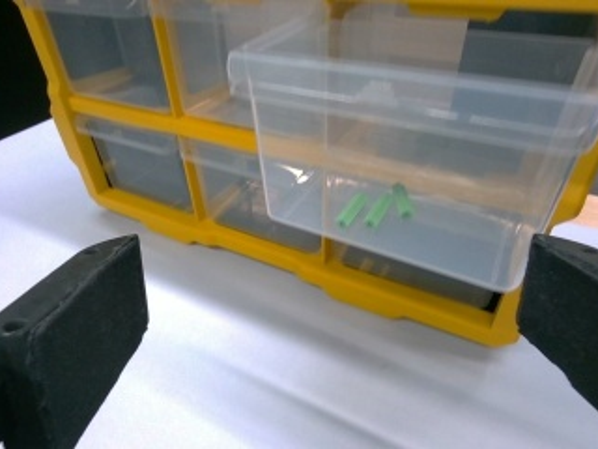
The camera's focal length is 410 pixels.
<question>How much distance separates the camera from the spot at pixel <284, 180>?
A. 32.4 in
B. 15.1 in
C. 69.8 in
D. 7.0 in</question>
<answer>D. 7.0 in</answer>
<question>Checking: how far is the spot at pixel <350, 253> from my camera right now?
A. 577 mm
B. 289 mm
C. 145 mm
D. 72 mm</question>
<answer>B. 289 mm</answer>
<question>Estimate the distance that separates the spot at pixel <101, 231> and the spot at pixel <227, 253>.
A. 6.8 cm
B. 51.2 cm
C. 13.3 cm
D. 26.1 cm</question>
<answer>C. 13.3 cm</answer>
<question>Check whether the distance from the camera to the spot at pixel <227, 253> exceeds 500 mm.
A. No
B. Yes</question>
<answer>A. No</answer>
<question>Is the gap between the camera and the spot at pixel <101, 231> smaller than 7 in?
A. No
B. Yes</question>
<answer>A. No</answer>
